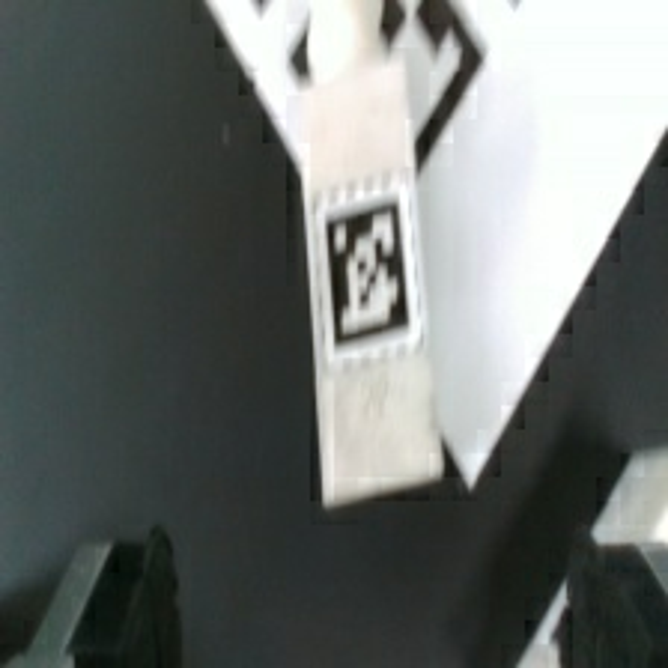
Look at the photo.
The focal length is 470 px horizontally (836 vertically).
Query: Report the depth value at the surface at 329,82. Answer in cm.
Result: 12.8 centimetres
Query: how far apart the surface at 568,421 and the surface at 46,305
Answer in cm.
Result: 17.0 centimetres
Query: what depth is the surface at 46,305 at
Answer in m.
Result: 0.158 metres
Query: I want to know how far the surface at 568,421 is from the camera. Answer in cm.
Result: 14.6 centimetres
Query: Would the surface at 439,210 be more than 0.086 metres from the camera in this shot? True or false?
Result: true
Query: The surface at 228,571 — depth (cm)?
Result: 14.7 centimetres
